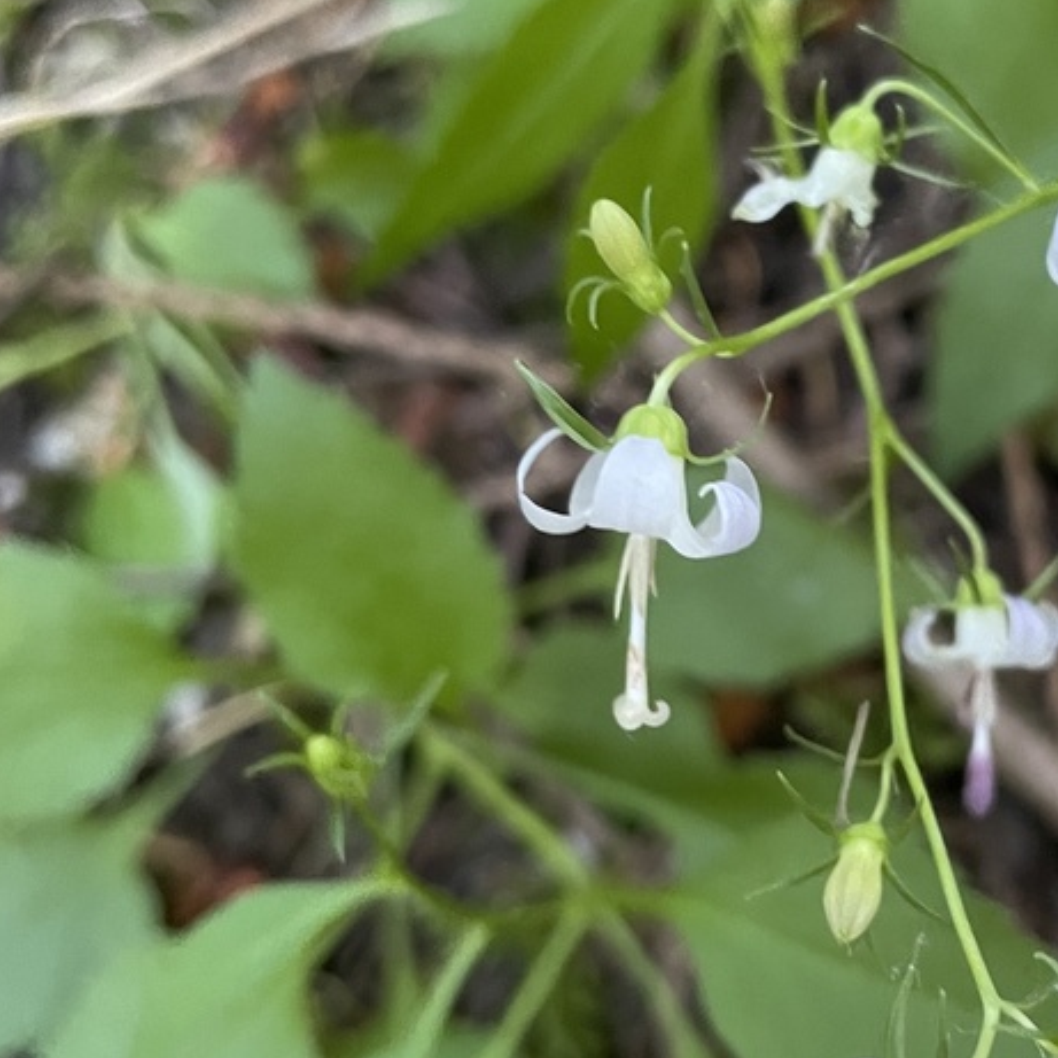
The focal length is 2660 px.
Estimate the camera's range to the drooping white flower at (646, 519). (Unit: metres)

Estimated at 0.201 metres.

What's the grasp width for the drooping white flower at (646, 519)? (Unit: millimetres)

It measures about 17 millimetres.

